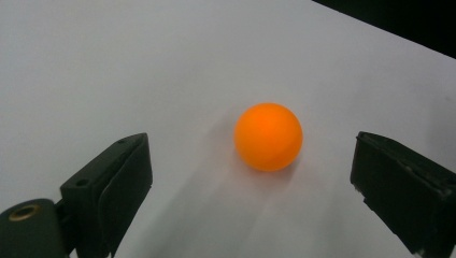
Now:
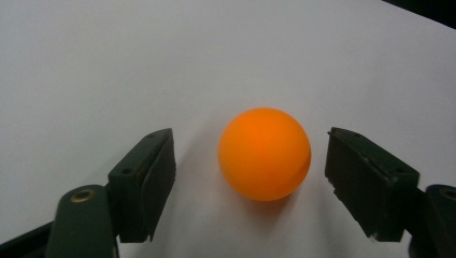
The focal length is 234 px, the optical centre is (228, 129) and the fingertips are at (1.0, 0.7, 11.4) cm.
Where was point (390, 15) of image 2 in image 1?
[379, 37]
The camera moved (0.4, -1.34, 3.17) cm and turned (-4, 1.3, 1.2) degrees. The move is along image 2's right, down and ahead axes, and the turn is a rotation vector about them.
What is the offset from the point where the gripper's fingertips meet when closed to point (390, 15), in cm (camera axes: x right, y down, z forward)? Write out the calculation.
Same point in image 1: (379, 37)
Lens distortion: small
With the camera's turn undone = (379, 37) rotated by (4, -1.3, -1.2) degrees = (374, 16)
Disparity in x = 374 - 390 = -16 px
Pixels from centre = 374 - 228 = 146 px
Depth = (focal length × move right - pixels from centre × move ahead) / disparity = (234 × 0.4 - 146 × 3.17) / (-16) = (93.6 - 462.82) / (-16) = -369.22 / (-16) = 23.1 cm
Right of the camera ≈ 16.2 cm
Down from the camera ≈ -11.4 cm
Offset = (right, down, depth) - fingertips = (16.2, -11.4, 23.1) - (1.0, 0.7, 11.4) = (15.2, -12.1, 11.7) cm
Would the fingertips close on that exact spot? no
